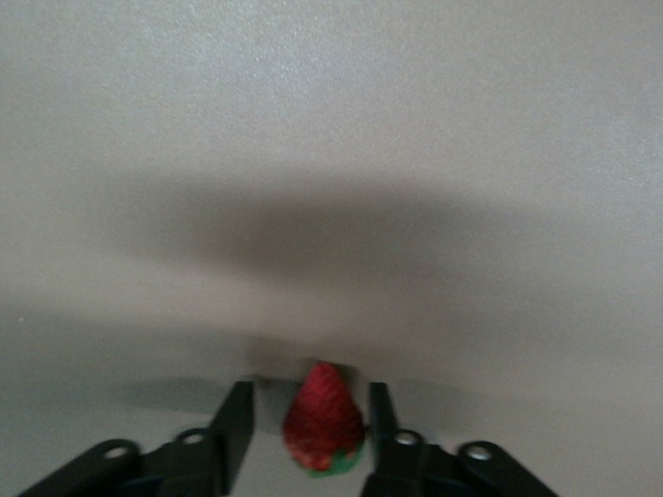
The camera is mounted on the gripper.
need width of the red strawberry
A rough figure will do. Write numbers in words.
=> one inch
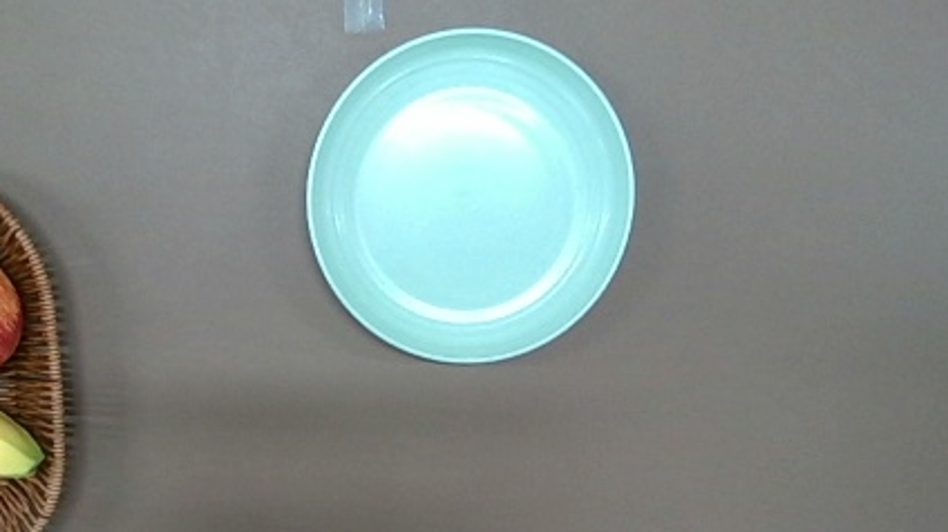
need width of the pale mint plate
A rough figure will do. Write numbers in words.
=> eight inches
